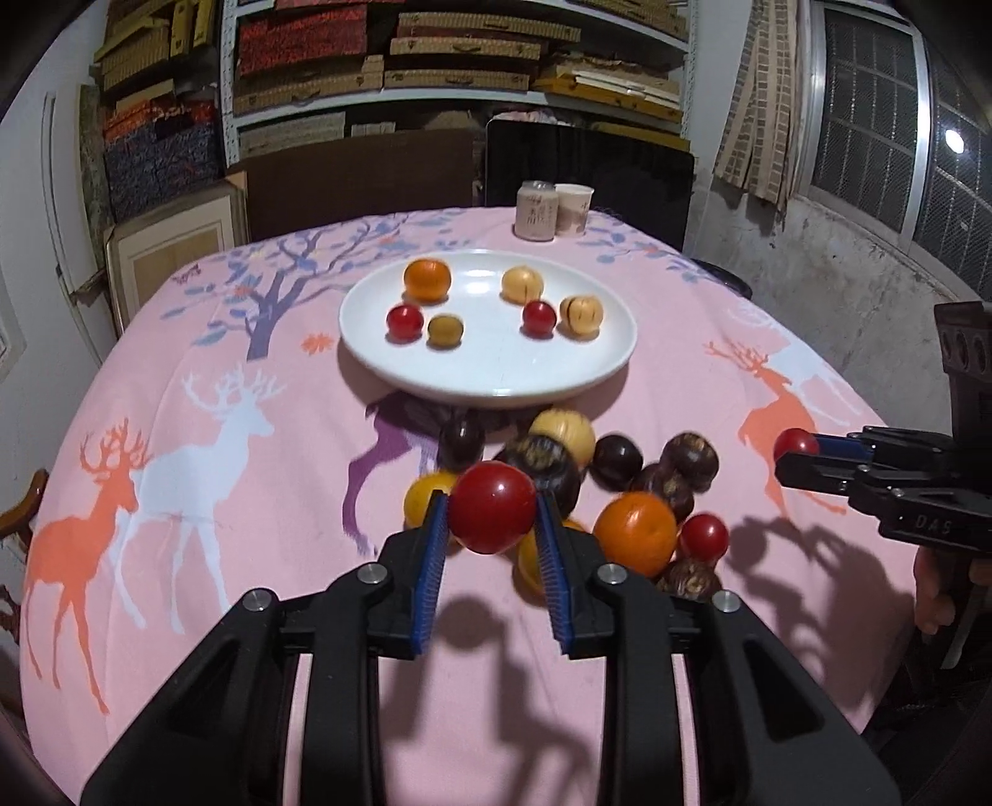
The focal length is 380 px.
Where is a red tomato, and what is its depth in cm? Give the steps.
Pixel: (494, 499)
Edges: (458, 540), (524, 473)
Apparent span = sqrt((524 - 458)^2 + (540 - 473)^2) = 94 px
Physical span ≈ 3.0 cm
Depth = focal length * physical span / apparent span = 380 * 3.0 / 94 = 12.1 cm
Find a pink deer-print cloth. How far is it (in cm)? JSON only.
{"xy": [273, 463], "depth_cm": 22.3}
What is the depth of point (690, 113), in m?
1.219
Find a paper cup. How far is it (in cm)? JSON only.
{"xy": [573, 197], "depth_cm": 53.2}
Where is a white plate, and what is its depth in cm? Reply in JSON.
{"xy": [497, 367], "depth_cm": 29.8}
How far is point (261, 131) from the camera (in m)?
0.891
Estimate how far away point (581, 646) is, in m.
0.064
